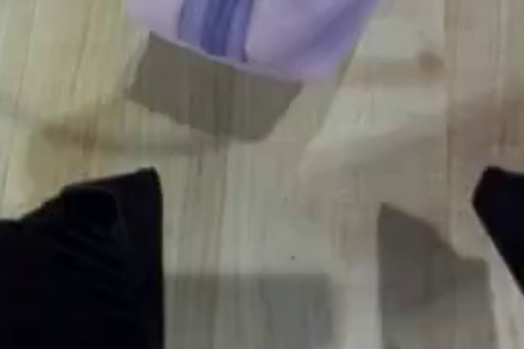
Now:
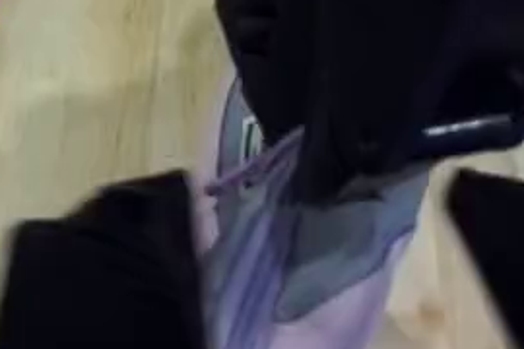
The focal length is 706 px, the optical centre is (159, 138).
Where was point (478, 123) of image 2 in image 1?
moved
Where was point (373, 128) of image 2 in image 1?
moved
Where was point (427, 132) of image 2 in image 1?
moved
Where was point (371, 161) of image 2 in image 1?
moved
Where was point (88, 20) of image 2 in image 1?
out of view
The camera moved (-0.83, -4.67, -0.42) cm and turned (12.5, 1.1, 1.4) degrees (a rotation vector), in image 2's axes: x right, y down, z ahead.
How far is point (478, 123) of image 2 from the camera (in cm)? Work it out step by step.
In image 1: it moved, so can't triangulate
Depth by eye ≈ 12.2 cm
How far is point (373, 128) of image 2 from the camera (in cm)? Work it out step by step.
In image 1: it moved, so can't triangulate
Depth by eye ≈ 12.3 cm
